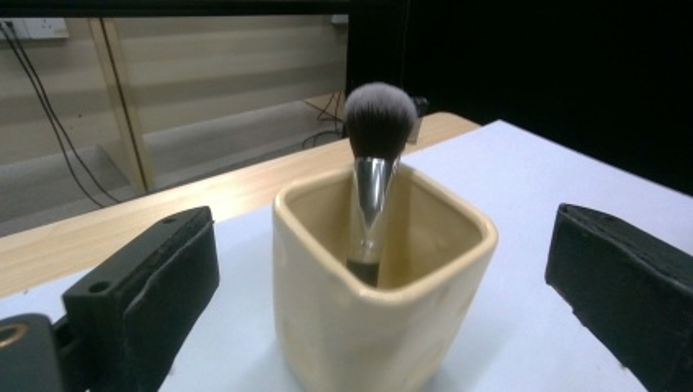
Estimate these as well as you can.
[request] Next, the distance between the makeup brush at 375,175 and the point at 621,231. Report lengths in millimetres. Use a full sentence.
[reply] The Euclidean distance from the makeup brush at 375,175 to the point at 621,231 measures 107 mm.
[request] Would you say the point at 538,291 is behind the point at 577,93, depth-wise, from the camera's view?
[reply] nope
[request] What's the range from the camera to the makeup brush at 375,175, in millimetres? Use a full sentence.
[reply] The makeup brush at 375,175 has a depth from the camera of 171 mm.
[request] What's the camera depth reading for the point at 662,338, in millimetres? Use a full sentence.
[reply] The camera depth at the point at 662,338 is 63 mm.
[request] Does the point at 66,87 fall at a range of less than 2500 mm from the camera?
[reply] yep
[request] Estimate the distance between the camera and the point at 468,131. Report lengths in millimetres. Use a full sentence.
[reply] Seen from the camera, the point at 468,131 lies at a depth of 572 mm.
